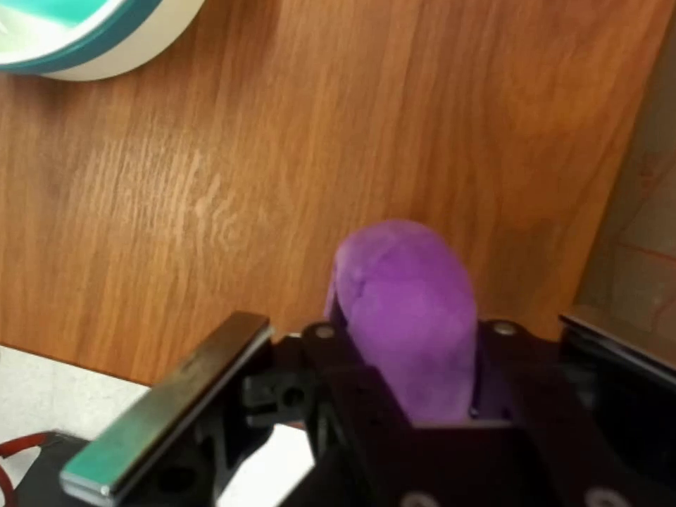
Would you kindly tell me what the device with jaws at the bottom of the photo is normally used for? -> It is a gripper, normally used for grasping and holding objects.
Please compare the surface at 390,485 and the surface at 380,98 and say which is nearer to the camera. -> surface at 390,485
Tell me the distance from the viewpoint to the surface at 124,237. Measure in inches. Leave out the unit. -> 8.3
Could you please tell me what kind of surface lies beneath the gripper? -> It is a brown surface with a wood-grain pattern.
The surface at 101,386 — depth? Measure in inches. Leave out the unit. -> 43.6
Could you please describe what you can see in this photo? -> A soft-looking purple object with a rounded end sits at the gripper, over a brown wood-grain surface. Part of a round white and teal object shows in the top left corner. The gripper's dark parts and metallic jaws fill much of the lower part of the view.
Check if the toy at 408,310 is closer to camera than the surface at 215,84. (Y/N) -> Y
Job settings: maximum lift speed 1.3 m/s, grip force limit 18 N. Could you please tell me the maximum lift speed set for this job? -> The maximum lift speed is set to 1.3 m/s.
